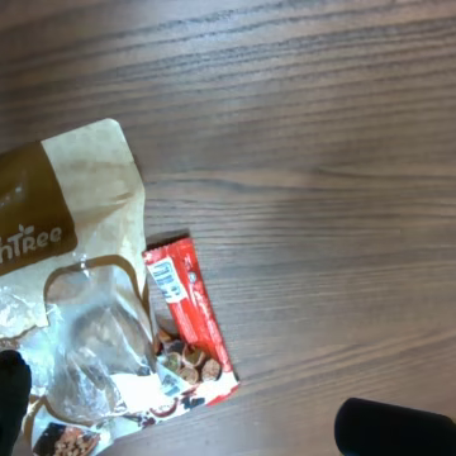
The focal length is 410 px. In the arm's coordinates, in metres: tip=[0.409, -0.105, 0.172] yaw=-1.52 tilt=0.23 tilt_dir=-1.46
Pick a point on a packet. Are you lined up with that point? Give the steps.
Packet: pixel (5, 246)
Spot straight below the gripper: (172, 162)
Gap right in the picture ≈ -0.096 m
Gap up in the picture ≈ -0.035 m
Picture right, in the arm's axes = (cos(yaw), sin(yaw)) = (cos(-1.52), sin(-1.52)) = (0.051, -0.999)
Picture up, in the arm's axes = (-sin(yaw), cos(yaw)) = (0.999, 0.051)
Move = gap right × picture right + gap up × picture up = -0.096 × (0.051, -0.999) + (-0.035) × (0.999, 0.051) = (-0.040, 0.094) m
Target = tip + move = (0.409, -0.105) + (-0.040, 0.094) = (0.369, -0.011) m
Length of the move = √((-0.040)² + 0.094²) = 0.102 m
Lined up (within 0.02 m)? 0.102 ≥ 0.02, so no
